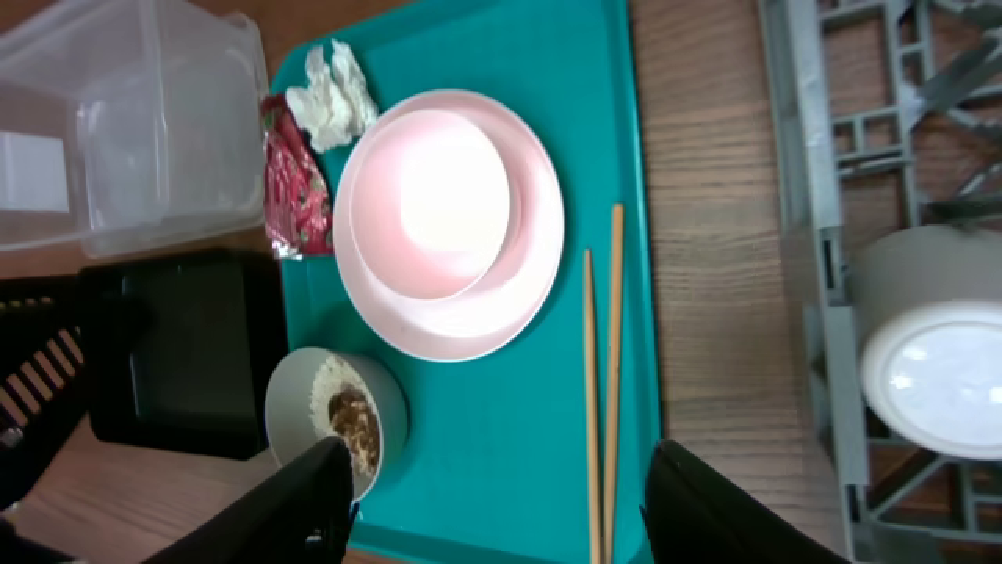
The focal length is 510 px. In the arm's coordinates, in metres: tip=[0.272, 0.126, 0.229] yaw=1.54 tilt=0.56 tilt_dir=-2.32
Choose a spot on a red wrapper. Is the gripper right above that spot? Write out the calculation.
Red wrapper: pixel (298, 196)
Spot straight below the gripper: (665, 314)
Error right in the picture ≈ -0.286 m
Error up in the picture ≈ 0.080 m
Picture right, in the arm's axes = (cos(yaw), sin(yaw)) = (cos(1.54), sin(1.54)) = (0.031, 1.000)
Picture up, in the arm's axes = (-sin(yaw), cos(yaw)) = (-1.000, 0.031)
Move = error right × picture right + error up × picture up = -0.286 × (0.031, 1.000) + 0.080 × (-1.000, 0.031) = (-0.089, -0.284) m
New position = tip + move = (0.272, 0.126) + (-0.089, -0.284) = (0.183, -0.158) m
Distance to move = √((-0.089)² + (-0.284)²) = 0.298 m
Lined up (within 0.02 m)? 0.298 ≥ 0.02, so no
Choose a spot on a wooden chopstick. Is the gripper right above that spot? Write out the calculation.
Wooden chopstick: pixel (589, 284)
Spot straight below the gripper: (665, 314)
Error right in the picture ≈ -0.047 m
Error up in the picture ≈ 0.017 m
Picture right, in the arm's axes = (cos(yaw), sin(yaw)) = (cos(1.54), sin(1.54)) = (0.031, 1.000)
Picture up, in the arm's axes = (-sin(yaw), cos(yaw)) = (-1.000, 0.031)
Move = error right × picture right + error up × picture up = -0.047 × (0.031, 1.000) + 0.017 × (-1.000, 0.031) = (-0.018, -0.046) m
New position = tip + move = (0.272, 0.126) + (-0.018, -0.046) = (0.254, 0.080) m
Distance to move = √((-0.018)² + (-0.046)²) = 0.049 m
Lined up (within 0.02 m)? 0.049 ≥ 0.02, so no
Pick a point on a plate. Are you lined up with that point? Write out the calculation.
Plate: pixel (454, 329)
Spot straight below the gripper: (665, 314)
Error right in the picture ≈ -0.143 m
Error up in the picture ≈ -0.019 m
Picture right, in the arm's axes = (cos(yaw), sin(yaw)) = (cos(1.54), sin(1.54)) = (0.031, 1.000)
Picture up, in the arm's axes = (-sin(yaw), cos(yaw)) = (-1.000, 0.031)
Move = error right × picture right + error up × picture up = -0.143 × (0.031, 1.000) + (-0.019) × (-1.000, 0.031) = (0.015, -0.144) m
New position = tip + move = (0.272, 0.126) + (0.015, -0.144) = (0.287, -0.018) m
Distance to move = √(0.015² + (-0.144)²) = 0.145 m
Lined up (within 0.02 m)? 0.145 ≥ 0.02, so no
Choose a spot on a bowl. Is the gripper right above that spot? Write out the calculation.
Bowl: pixel (429, 206)
Spot straight below the gripper: (665, 314)
Error right in the picture ≈ -0.163 m
Error up in the picture ≈ 0.069 m
Picture right, in the arm's axes = (cos(yaw), sin(yaw)) = (cos(1.54), sin(1.54)) = (0.031, 1.000)
Picture up, in the arm's axes = (-sin(yaw), cos(yaw)) = (-1.000, 0.031)
Move = error right × picture right + error up × picture up = -0.163 × (0.031, 1.000) + 0.069 × (-1.000, 0.031) = (-0.074, -0.161) m
New position = tip + move = (0.272, 0.126) + (-0.074, -0.161) = (0.198, -0.035) m
Distance to move = √((-0.074)² + (-0.161)²) = 0.177 m
Lined up (within 0.02 m)? 0.177 ≥ 0.02, so no
